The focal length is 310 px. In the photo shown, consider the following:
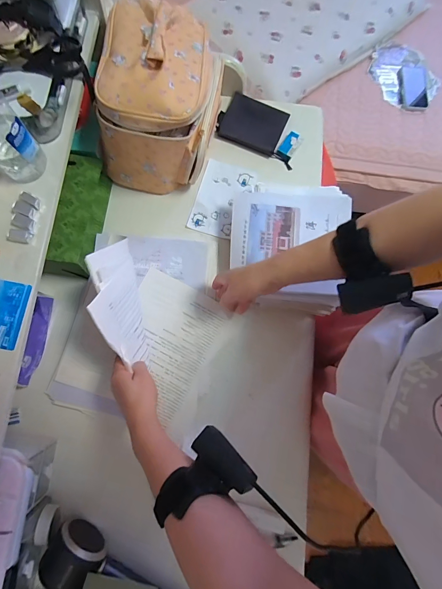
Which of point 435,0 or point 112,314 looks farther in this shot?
point 435,0

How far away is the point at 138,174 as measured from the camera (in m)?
0.54

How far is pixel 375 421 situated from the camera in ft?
1.21

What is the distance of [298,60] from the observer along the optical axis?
89.6 centimetres

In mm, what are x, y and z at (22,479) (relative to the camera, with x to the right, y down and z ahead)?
(-247, 227, 361)

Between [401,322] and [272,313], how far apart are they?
188mm

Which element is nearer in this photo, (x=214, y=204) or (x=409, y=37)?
(x=214, y=204)

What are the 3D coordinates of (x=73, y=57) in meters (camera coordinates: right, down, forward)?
(-0.197, -0.313, 0.390)

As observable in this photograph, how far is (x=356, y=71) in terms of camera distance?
3.179 feet

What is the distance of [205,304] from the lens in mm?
541

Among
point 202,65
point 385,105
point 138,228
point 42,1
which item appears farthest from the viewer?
point 385,105

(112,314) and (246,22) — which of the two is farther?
(246,22)

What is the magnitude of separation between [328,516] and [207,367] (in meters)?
0.90

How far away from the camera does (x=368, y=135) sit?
0.97 meters

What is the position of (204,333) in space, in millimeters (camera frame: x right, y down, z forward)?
(-33, 66, 532)

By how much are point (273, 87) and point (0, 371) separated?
959 millimetres

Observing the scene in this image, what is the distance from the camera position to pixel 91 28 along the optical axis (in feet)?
1.58

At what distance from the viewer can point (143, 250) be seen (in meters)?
0.55

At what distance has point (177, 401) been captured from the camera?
0.51 m

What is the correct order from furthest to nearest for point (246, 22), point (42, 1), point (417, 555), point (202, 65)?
point (246, 22) > point (202, 65) > point (42, 1) > point (417, 555)

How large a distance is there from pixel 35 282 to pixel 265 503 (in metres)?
0.48

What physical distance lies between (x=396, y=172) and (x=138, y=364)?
3.134 ft

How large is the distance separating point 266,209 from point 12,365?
442 millimetres
